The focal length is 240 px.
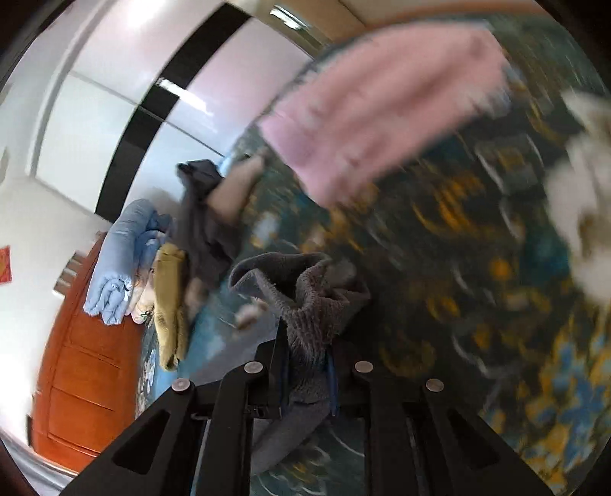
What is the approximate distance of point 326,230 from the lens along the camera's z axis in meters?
0.24

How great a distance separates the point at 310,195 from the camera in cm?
23.3

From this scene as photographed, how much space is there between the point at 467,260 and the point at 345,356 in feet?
0.32

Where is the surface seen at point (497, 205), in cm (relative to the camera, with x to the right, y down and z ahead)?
(12.3, -3.6, 10.9)

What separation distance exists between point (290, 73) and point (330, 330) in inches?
72.62

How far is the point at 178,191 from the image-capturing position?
1.65 m

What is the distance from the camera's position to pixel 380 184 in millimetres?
200

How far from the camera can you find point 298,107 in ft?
0.63

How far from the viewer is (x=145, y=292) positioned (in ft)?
3.35

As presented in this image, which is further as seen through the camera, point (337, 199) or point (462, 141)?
point (337, 199)

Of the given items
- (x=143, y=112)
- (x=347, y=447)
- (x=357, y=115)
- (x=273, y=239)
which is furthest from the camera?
(x=143, y=112)

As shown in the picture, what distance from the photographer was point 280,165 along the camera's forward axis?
441 millimetres

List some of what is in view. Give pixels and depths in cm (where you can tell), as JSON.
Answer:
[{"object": "small red square", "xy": [5, 264]}, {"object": "pink fleece garment", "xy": [382, 107], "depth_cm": 17.2}, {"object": "orange wooden headboard", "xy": [84, 366]}]

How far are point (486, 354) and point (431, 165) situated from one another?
14.8 cm

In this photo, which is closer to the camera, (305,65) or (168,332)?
(168,332)

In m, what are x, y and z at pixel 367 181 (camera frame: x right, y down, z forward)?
(0.061, -0.077, 0.211)

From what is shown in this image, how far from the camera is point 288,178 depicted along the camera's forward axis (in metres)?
0.38

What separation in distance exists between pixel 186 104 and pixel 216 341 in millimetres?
1704
